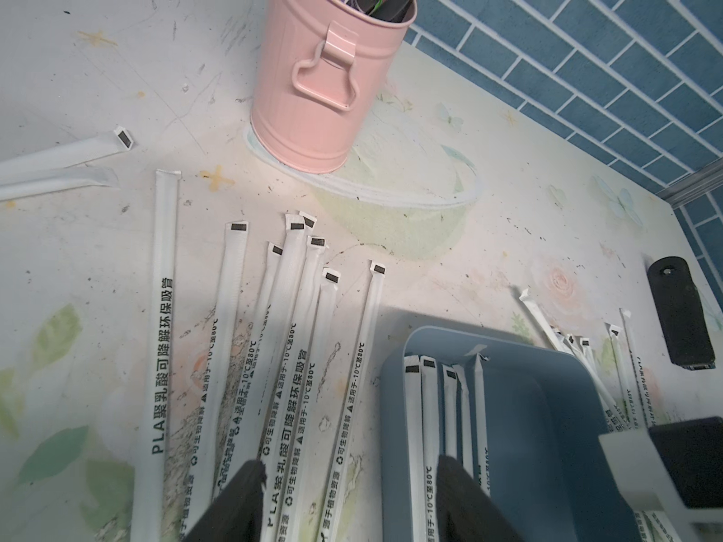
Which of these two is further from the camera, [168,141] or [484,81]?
[484,81]

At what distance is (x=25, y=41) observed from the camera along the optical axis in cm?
20.5

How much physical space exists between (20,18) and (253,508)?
1.092 ft

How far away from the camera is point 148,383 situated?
0.15 m

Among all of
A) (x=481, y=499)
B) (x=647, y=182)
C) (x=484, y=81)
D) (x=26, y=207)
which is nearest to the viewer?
(x=481, y=499)

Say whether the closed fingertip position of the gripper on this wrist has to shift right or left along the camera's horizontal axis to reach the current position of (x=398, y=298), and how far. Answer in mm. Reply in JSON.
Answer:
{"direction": "right", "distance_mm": 34}

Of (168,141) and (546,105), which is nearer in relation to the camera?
(168,141)

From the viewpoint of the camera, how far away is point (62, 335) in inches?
5.82

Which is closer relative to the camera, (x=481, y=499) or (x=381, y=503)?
(x=481, y=499)

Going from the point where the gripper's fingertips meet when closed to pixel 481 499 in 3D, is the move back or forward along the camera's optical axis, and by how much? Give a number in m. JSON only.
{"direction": "back", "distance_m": 0.021}

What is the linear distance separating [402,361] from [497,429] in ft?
0.36

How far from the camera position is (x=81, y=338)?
15.1cm

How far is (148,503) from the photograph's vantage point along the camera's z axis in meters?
0.13

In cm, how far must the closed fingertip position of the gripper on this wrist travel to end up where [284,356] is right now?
10.9

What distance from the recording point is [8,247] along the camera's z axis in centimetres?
15.3

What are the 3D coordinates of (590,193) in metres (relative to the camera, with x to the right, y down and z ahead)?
(0.378, -0.118, 0.529)

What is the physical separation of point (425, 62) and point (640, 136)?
0.45 metres

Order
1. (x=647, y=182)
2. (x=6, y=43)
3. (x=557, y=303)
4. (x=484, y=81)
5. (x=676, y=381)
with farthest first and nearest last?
(x=647, y=182), (x=484, y=81), (x=676, y=381), (x=557, y=303), (x=6, y=43)

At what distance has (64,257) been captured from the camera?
0.534 ft

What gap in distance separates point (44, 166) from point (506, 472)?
0.36 metres

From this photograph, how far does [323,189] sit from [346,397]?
161 millimetres

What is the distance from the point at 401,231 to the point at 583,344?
0.24 meters

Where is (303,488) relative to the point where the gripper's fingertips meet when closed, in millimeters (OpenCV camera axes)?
(-29, 59, 72)

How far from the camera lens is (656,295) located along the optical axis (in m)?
0.47

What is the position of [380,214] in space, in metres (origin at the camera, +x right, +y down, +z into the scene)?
(0.017, -0.047, 0.285)

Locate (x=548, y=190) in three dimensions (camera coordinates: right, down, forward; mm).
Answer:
(273, -109, 465)

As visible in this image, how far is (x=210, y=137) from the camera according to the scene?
238mm
